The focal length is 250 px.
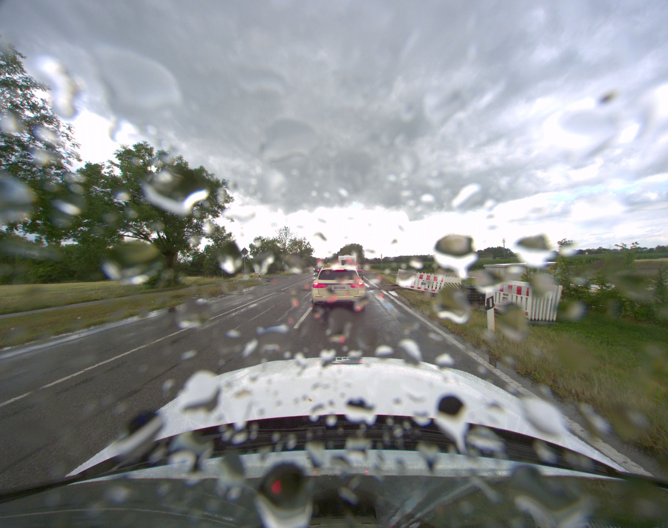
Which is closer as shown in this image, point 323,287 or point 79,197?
point 323,287

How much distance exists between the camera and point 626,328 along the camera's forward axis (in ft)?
19.7

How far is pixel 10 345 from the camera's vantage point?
18.8 ft

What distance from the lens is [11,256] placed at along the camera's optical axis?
60.2 meters

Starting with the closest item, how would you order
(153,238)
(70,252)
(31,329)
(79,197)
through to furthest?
(31,329) → (79,197) → (153,238) → (70,252)

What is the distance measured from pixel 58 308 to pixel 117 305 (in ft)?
11.5

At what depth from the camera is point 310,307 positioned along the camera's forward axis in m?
8.84

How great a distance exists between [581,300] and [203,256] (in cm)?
7691

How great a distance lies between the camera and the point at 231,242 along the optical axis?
2832 centimetres

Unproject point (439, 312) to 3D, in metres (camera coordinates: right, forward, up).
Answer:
(2.83, 7.07, -1.41)

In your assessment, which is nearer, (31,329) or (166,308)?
(31,329)

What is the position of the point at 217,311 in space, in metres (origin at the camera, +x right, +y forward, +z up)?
(-4.27, 8.84, -1.70)

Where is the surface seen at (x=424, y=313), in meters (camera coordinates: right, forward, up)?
(2.55, 7.41, -1.49)

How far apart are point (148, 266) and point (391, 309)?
73.8 m

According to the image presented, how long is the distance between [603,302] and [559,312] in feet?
3.46

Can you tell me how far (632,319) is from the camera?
21.1 ft

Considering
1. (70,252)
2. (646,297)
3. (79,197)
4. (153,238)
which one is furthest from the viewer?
(70,252)

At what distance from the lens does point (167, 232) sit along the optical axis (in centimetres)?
2078

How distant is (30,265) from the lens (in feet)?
198

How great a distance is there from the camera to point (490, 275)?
15.4m

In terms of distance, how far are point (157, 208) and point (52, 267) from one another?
68899mm

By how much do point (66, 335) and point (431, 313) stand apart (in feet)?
33.1

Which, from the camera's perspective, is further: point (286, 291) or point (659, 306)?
point (286, 291)
